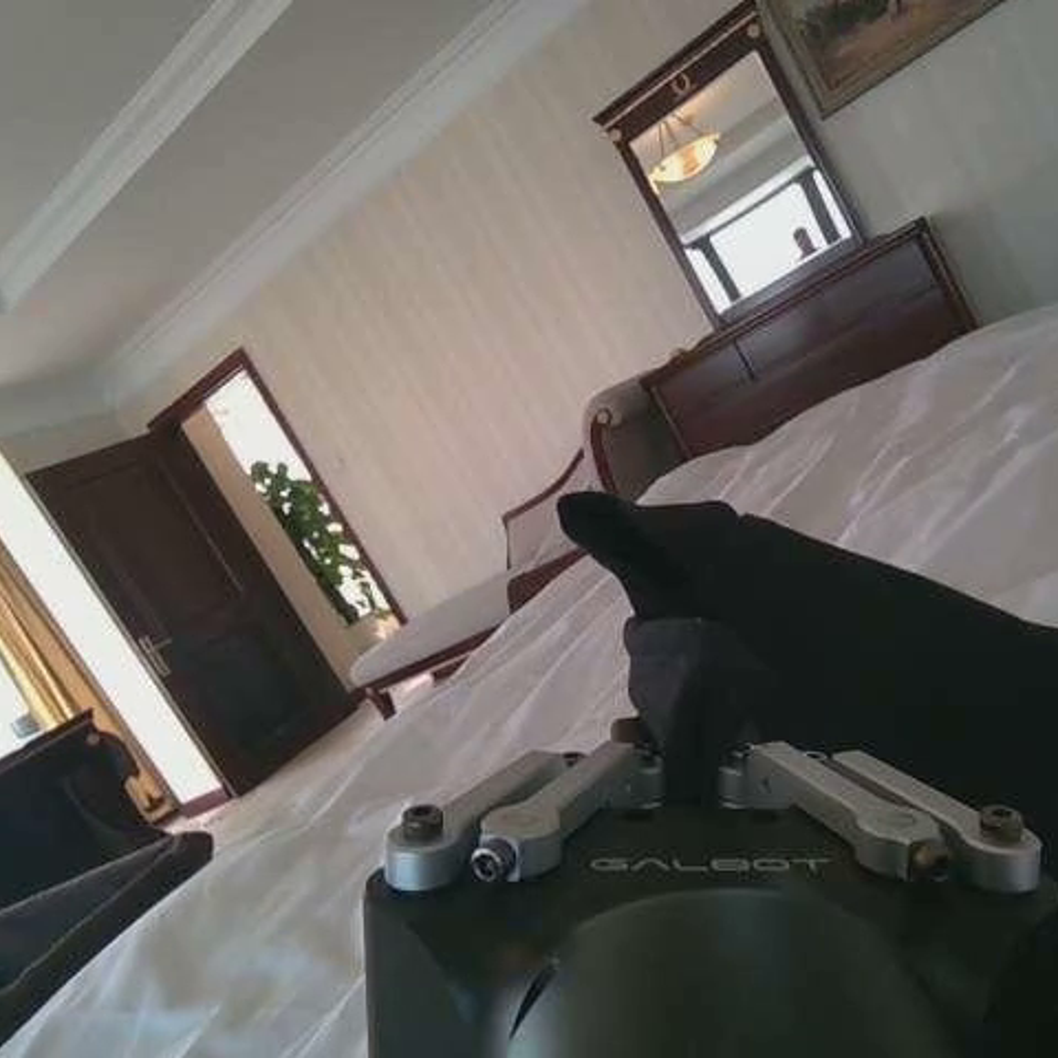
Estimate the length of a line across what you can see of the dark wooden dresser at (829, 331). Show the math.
Actual span ≈ 110.4 cm
Edges: (664, 415), (951, 271)
Apparent span = √((951 - 664)² + (415 - 271)²) = 321 px
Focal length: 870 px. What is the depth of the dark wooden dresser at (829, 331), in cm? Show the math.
Distance = focal length · actual span / apparent span = 870 · 110.4 / 321 = 299.2 cm
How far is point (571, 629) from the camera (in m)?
0.94
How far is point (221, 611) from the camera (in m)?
4.48
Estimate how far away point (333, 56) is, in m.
3.10
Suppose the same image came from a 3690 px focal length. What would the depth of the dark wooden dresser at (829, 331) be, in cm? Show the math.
Distance = focal length · actual span / apparent span = 3690 · 110.4 / 321 = 1269.1 cm
